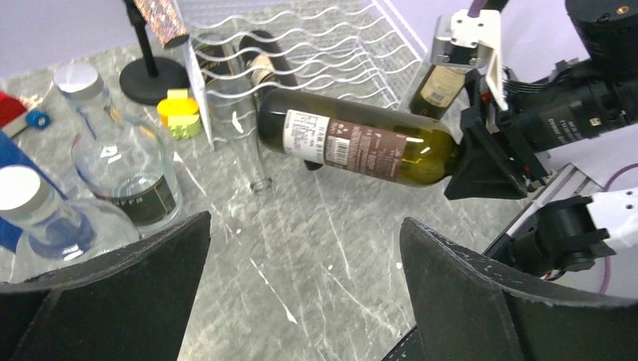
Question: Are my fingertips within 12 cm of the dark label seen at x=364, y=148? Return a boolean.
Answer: false

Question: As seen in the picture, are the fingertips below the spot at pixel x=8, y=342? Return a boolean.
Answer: False.

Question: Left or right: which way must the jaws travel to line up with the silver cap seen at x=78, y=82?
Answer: That's left.

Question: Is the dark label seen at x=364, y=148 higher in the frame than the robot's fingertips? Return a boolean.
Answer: True.

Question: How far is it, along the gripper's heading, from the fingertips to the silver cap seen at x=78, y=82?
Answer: Estimated 14.7 cm.

